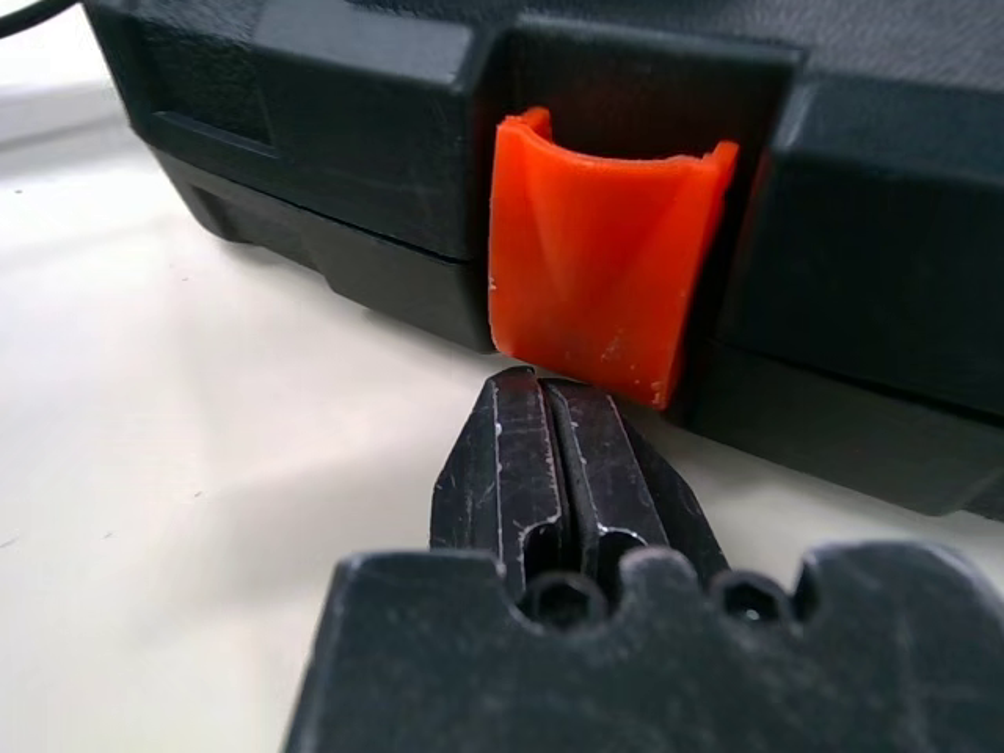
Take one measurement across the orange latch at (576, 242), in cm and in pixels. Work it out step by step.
Actual span ≈ 2.7 cm
Opposite edges: (489, 219), (698, 276)
Apparent span = √((698 - 489)² + (276 - 219)²) = 217 px
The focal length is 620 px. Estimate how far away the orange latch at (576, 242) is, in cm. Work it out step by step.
Depth = focal length · actual span / apparent span = 620 · 2.7 / 217 = 7.7 cm
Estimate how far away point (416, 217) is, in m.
0.088
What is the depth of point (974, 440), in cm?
7.1
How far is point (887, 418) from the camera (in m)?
0.075
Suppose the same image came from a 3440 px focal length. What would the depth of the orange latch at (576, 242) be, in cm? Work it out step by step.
Depth = focal length · actual span / apparent span = 3440 · 2.7 / 217 = 42.8 cm
